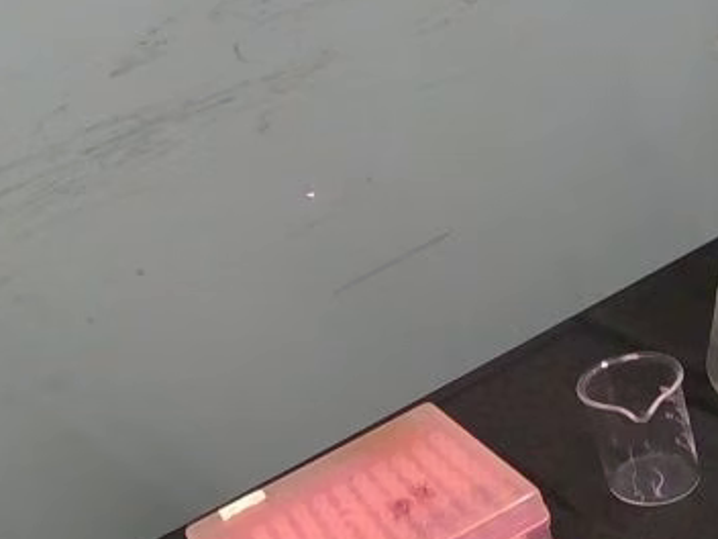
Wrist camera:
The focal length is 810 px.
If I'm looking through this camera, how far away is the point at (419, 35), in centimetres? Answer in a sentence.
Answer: The point at (419, 35) appears at a camera distance of 66.1 centimeters.
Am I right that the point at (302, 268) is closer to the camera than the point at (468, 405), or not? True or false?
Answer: false
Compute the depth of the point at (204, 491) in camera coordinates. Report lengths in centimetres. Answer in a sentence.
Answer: In this image, the depth of the point at (204, 491) is roughly 66.2 centimeters.
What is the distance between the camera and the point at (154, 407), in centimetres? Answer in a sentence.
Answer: Measured from the camera, the point at (154, 407) is 63.3 centimeters away.
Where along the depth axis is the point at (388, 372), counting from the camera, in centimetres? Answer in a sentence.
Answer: The camera's distance to the point at (388, 372) comes out to 70.8 centimeters.
